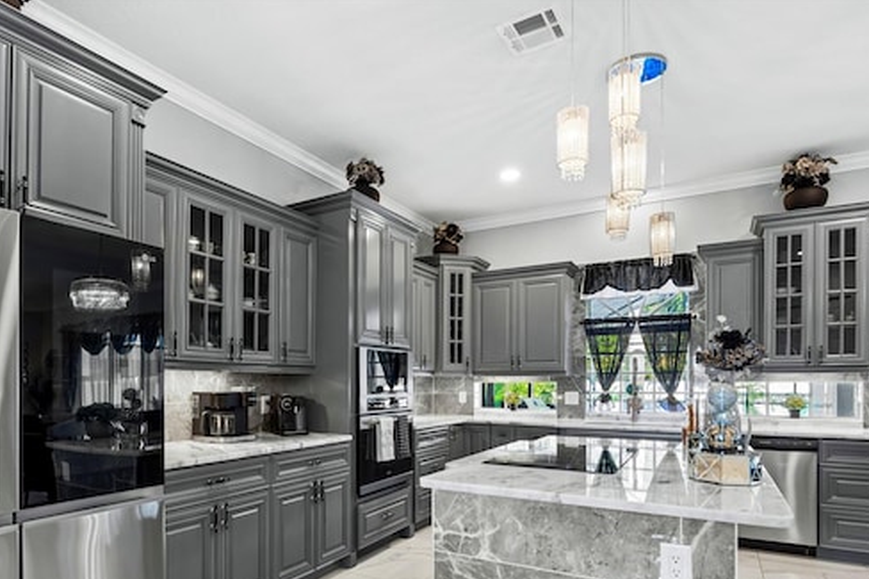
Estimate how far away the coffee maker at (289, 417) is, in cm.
396.9
